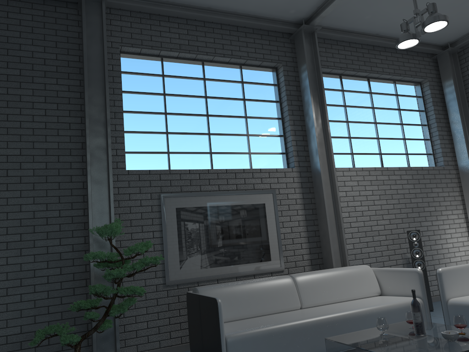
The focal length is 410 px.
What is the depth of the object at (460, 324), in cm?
288.2
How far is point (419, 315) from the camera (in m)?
2.924
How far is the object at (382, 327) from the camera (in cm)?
304.6
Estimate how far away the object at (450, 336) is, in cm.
268.9
